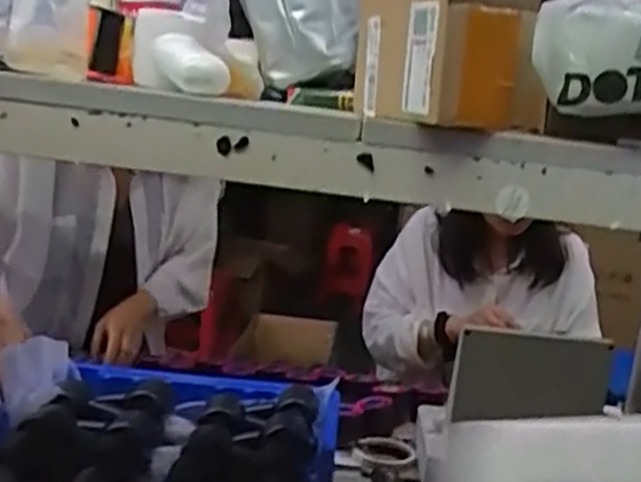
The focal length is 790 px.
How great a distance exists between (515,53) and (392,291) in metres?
1.08

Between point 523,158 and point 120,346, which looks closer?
point 523,158

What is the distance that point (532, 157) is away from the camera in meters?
0.58

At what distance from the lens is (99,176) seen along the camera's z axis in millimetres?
1171

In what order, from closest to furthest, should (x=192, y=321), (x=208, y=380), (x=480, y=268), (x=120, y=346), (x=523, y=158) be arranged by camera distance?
(x=523, y=158) < (x=208, y=380) < (x=120, y=346) < (x=480, y=268) < (x=192, y=321)

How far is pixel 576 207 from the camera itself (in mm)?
580

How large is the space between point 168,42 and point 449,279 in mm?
963

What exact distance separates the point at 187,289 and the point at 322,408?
463 mm

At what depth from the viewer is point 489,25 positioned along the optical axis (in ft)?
1.79

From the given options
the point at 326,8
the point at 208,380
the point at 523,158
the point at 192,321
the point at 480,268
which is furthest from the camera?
the point at 192,321

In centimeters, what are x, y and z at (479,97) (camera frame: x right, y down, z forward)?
(11.3, -10.1, 56.2)

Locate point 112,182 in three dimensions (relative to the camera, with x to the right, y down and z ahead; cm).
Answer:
(-30.5, -8.5, 119.6)

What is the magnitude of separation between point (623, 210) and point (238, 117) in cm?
29.5

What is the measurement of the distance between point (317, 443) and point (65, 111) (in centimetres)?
54.3

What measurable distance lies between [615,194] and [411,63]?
0.18 m

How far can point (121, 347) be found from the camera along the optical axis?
1.29m

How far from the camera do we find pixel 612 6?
55.2 centimetres

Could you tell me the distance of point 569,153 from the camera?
57.2cm

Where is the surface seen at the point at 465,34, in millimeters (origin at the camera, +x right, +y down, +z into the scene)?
(100, -142, 550)

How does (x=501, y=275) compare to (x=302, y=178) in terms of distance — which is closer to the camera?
(x=302, y=178)

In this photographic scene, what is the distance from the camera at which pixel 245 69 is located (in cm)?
74.1

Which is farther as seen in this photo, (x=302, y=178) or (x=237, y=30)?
(x=237, y=30)

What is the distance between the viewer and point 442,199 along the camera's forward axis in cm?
58.5
